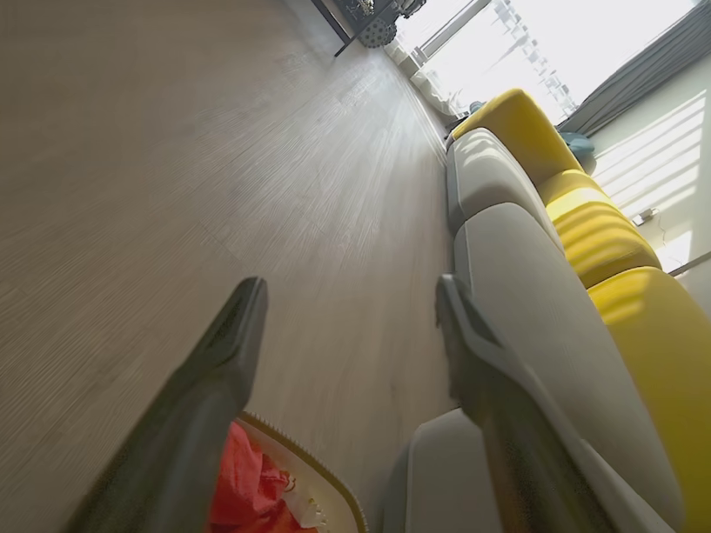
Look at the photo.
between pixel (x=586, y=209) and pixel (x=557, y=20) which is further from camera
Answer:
pixel (x=557, y=20)
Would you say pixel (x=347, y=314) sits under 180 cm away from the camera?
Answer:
Yes.
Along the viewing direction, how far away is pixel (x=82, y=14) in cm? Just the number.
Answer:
86
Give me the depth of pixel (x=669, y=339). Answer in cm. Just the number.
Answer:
144
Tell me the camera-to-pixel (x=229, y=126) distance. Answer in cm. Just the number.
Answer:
105
